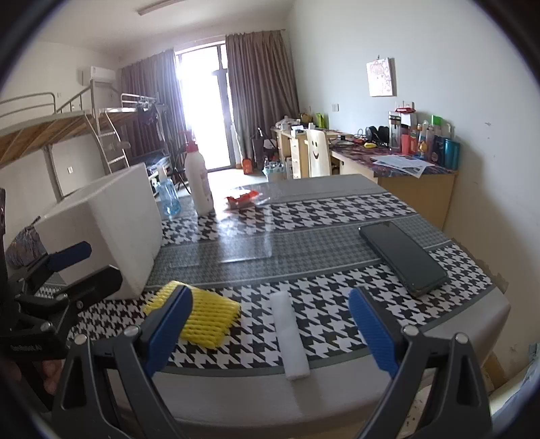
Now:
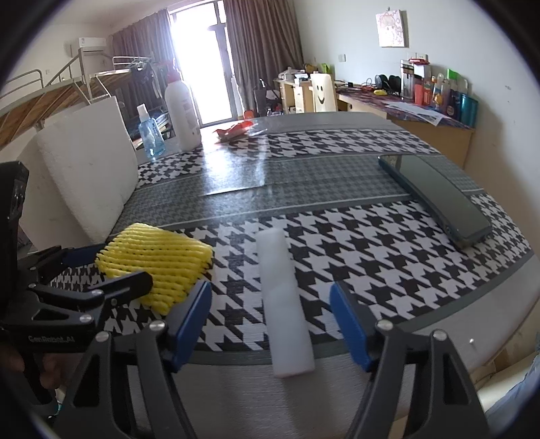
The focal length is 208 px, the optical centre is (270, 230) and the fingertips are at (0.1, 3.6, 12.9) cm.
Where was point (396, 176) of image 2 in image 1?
[371, 244]
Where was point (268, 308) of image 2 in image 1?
[280, 341]
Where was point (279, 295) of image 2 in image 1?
[287, 333]
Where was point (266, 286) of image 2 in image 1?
[278, 328]
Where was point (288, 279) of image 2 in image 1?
[292, 324]
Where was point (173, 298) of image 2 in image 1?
[216, 337]
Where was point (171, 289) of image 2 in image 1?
[213, 330]
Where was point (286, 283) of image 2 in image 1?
[291, 326]
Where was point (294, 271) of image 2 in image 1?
[296, 319]
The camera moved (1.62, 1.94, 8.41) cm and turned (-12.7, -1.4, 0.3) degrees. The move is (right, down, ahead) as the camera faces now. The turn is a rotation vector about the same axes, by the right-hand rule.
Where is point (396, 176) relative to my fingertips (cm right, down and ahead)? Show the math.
In image 1: (371, 244)
Lens distortion: too large to triangulate
Depth ≈ 20.3 cm
Right of the camera ≈ 14.6 cm
Down from the camera ≈ -6.2 cm
Offset = (right, down, depth) − fingertips = (14.6, -6.2, 20.3) − (0.1, 3.6, 12.9) = (14.5, -9.8, 7.4) cm
Between the fingers? no
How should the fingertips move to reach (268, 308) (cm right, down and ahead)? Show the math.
In image 1: (280, 341)
Lens distortion: too large to triangulate
Depth ≈ 11.6 cm
Right of the camera ≈ -0.1 cm
Down from the camera ≈ 4.6 cm
Offset = (right, down, depth) − fingertips = (-0.1, 4.6, 11.6) − (0.1, 3.6, 12.9) = (-0.2, 1.0, -1.3) cm
Between the fingers? yes
